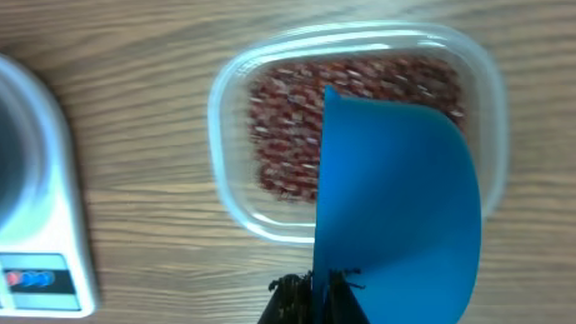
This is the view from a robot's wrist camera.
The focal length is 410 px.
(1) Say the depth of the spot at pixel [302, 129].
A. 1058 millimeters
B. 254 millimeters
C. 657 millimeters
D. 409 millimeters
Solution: B
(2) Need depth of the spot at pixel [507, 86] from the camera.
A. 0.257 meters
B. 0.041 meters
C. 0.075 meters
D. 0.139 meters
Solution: A
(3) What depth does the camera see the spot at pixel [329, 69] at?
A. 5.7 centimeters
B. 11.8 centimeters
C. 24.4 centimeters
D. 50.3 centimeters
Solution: C
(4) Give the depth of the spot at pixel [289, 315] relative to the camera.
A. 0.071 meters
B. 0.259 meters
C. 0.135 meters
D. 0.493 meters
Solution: A
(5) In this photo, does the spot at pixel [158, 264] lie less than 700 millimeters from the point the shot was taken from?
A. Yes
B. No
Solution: A
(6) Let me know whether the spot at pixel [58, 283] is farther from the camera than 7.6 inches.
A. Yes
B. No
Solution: A
